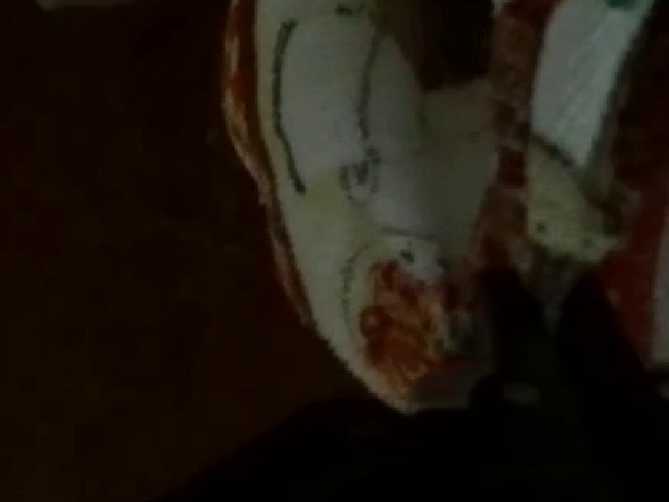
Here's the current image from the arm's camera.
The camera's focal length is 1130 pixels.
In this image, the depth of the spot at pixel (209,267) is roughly 16.2 inches.
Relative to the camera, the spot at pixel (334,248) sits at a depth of 6.3 inches.
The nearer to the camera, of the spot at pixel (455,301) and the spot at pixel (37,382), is the spot at pixel (455,301).
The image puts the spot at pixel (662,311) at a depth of 6.2 inches.
